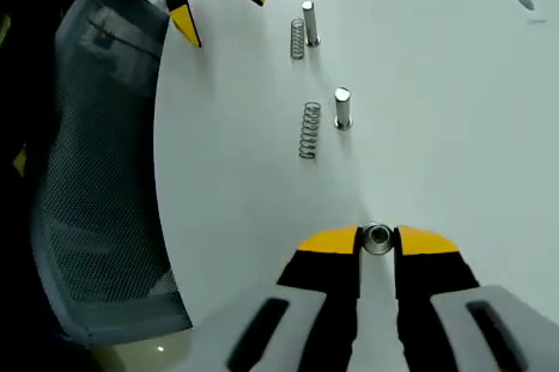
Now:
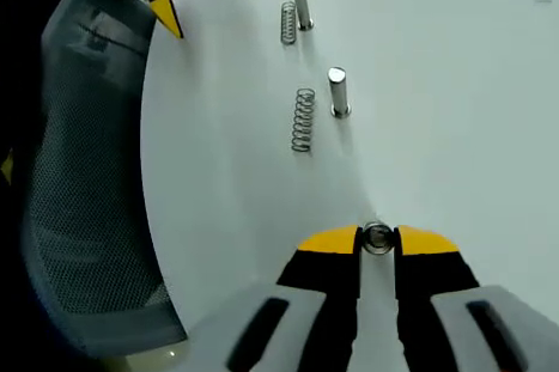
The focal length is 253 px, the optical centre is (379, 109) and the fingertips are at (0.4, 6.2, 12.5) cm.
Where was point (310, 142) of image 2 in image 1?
[315, 150]
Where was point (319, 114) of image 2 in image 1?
[323, 125]
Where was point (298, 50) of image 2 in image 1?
[306, 65]
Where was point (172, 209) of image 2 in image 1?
[183, 208]
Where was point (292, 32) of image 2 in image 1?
[301, 48]
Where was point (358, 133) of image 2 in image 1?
[358, 144]
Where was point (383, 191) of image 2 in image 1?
[382, 196]
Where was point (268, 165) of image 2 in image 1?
[276, 170]
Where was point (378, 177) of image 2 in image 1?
[376, 184]
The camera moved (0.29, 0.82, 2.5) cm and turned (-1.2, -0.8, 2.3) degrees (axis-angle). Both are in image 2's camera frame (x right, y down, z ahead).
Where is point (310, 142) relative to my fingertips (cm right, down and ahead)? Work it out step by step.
Match in image 1: (315, 150)
Lens distortion: small
With the camera's turn undone = (315, 150) rotated by (1.2, 0.8, -2.3) degrees = (321, 147)
Parallax in x = 321 - 310 = 11 px
Pixels from centre = 321 - 379 = -58 px
Depth = (focal length · move right - pixels from centre · move ahead) / parallax = (253 · 0.29 - (-58) · 2.5) / 11 = (73.37 - (-145)) / 11 = 218.37 / 11 = 19.9 cm
Right of the camera ≈ -5.5 cm
Down from the camera ≈ 2.7 cm
Offset = (right, down, depth) - fingertips = (-5.5, 2.7, 19.9) - (0.4, 6.2, 12.5) = (-5.9, -3.5, 7.4) cm
Between the fingers? no
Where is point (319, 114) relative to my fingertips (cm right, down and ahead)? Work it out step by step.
Match in image 1: (323, 125)
Lens distortion: small
With the camera's turn undone = (323, 125) rotated by (1.2, 0.8, -2.3) degrees = (327, 122)
Parallax in x = 327 - 319 = 8 px, too small to triangulate
Depth ≈ 21.2 cm
Right of the camera = (x - centre x) · depth / focal length = (319 - 379) · 21.2 / 253 = -5.0 cm
Down from the camera = (y - centre y) · depth / focal length = (114 - 109) · 21.2 / 253 = 0.4 cm
Offset = (right, down, depth) - fingertips = (-5.0, 0.4, 21.2) - (0.4, 6.2, 12.5) = (-5.4, -5.8, 8.7) cm
Between the fingers? no
